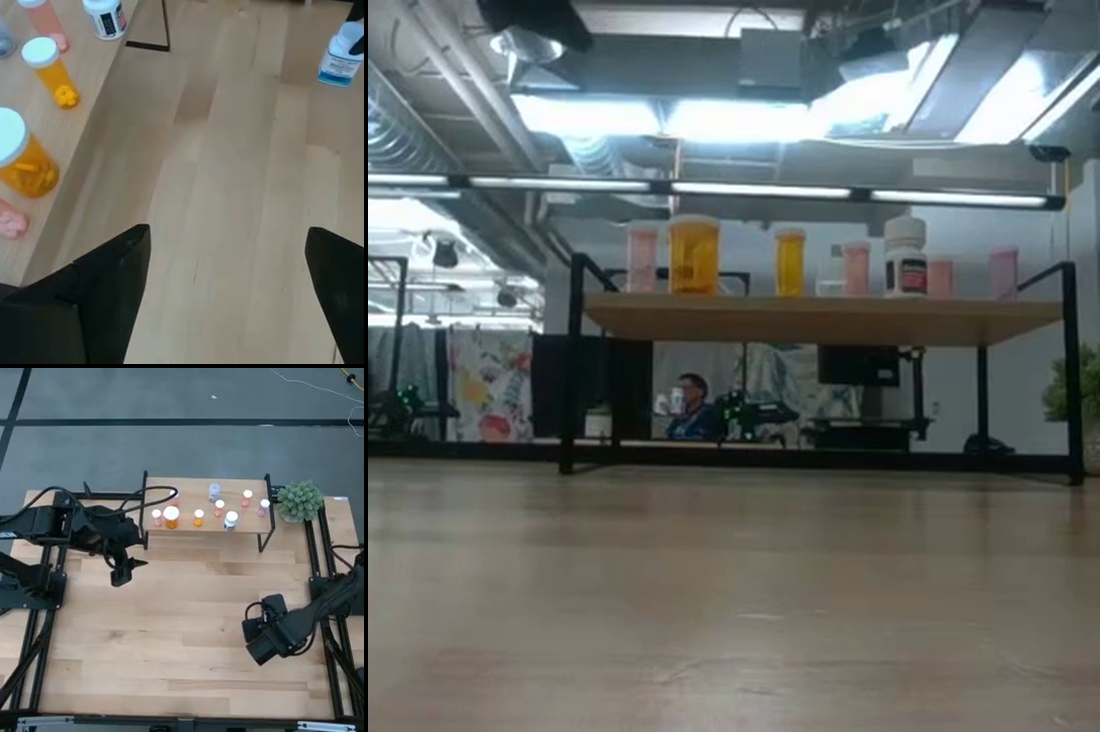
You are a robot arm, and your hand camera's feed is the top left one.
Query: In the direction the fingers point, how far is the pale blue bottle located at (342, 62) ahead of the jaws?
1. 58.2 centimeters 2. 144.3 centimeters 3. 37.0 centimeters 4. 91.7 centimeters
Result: 3
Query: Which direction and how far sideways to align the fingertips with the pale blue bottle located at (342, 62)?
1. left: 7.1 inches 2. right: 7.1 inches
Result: 2
